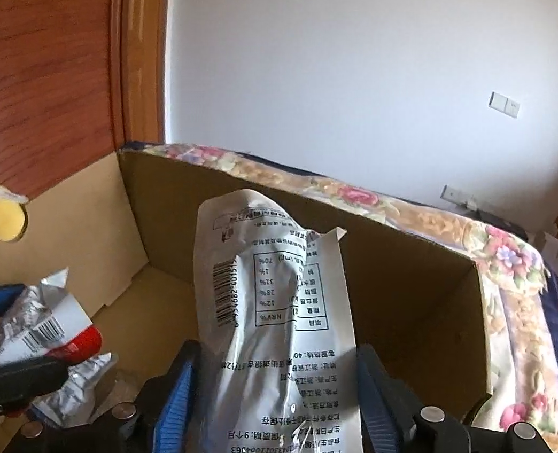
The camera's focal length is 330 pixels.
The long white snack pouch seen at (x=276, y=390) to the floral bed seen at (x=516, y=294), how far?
956 mm
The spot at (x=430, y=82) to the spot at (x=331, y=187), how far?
940 mm
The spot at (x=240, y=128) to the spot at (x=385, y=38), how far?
1014 mm
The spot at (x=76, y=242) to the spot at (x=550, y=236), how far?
1979 mm
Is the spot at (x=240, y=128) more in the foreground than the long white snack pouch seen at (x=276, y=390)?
no
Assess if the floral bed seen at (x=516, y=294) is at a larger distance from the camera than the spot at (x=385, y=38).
no
